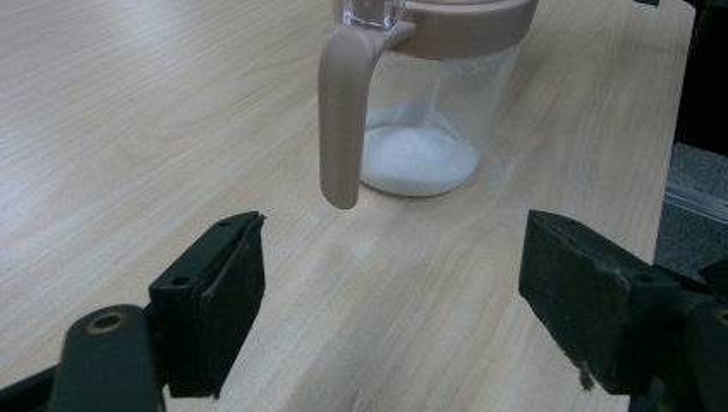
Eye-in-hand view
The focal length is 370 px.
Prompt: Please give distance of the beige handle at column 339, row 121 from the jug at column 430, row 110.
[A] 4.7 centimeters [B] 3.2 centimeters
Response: A

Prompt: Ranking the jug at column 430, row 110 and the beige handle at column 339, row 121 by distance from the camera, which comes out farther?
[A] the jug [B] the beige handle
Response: A

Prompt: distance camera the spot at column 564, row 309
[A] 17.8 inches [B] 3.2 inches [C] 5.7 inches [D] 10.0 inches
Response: B

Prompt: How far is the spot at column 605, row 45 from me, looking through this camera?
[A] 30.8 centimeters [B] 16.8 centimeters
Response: A

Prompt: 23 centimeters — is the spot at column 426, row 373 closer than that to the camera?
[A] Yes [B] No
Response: A

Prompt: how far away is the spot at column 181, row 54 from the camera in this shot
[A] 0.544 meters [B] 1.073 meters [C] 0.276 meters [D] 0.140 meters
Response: C

